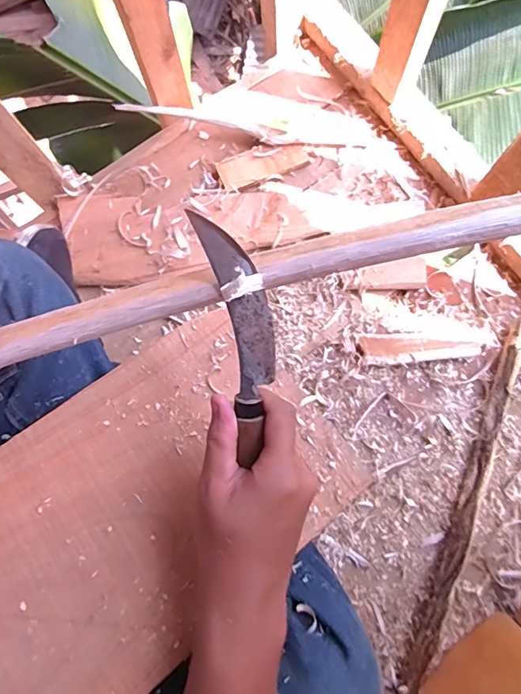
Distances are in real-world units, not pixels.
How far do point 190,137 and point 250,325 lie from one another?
0.459m

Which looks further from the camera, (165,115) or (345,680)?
(165,115)

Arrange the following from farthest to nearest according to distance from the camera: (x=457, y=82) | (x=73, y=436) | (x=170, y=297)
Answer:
1. (x=457, y=82)
2. (x=73, y=436)
3. (x=170, y=297)

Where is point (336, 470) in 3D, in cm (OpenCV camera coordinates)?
(6.0, 9.5, 36.8)

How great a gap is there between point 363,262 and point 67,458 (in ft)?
0.893

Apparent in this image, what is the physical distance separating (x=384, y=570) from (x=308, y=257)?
40.5 centimetres

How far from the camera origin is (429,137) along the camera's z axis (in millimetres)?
553

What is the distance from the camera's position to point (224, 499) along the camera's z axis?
10.59 inches

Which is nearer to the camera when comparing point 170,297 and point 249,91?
point 170,297

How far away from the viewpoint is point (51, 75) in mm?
714

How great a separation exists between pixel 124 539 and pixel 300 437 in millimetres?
149

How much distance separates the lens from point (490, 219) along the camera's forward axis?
0.228 m

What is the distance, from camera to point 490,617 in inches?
19.24

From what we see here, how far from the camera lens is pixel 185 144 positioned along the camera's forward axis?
0.614 metres

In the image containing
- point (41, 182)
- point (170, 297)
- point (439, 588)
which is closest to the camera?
point (170, 297)

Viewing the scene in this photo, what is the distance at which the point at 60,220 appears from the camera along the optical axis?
0.604 meters

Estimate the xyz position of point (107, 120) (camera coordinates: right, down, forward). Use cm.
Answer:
(-33.7, -49.9, 97.8)

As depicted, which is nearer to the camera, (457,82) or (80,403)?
(80,403)

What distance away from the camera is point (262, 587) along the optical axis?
0.895 feet

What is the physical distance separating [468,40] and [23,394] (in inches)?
54.35

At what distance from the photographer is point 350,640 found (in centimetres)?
34.6

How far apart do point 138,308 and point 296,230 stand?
13.53 inches

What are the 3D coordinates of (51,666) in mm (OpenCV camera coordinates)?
(-136, 208, 328)
